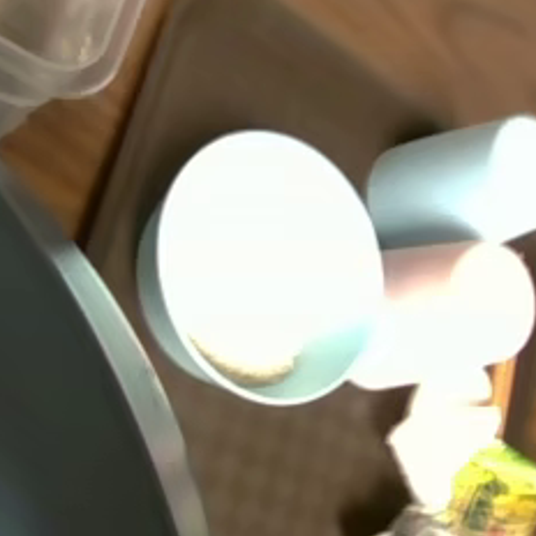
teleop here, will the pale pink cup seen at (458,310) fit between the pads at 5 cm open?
Nope.

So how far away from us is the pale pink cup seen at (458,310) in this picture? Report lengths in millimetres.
337 mm.

